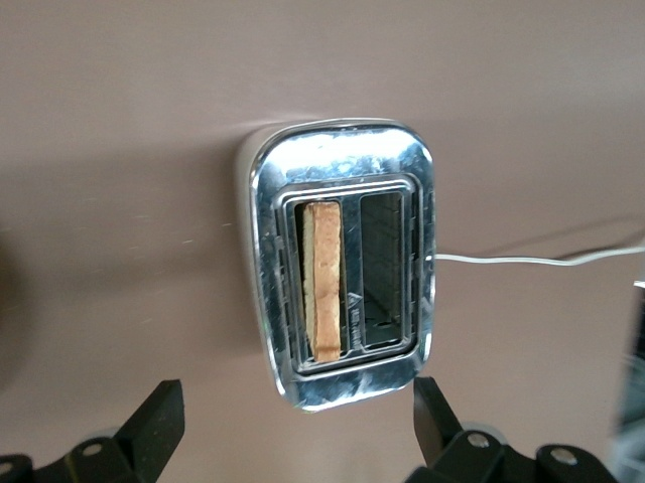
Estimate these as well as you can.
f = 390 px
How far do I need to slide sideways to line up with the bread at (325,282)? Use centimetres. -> 1.2 cm to the right
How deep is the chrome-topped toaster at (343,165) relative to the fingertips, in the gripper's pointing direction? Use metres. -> 0.139 m
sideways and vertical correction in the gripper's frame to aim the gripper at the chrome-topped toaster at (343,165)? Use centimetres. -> 2.6 cm to the right; 10.2 cm up
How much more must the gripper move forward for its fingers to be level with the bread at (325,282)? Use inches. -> 4.9 in
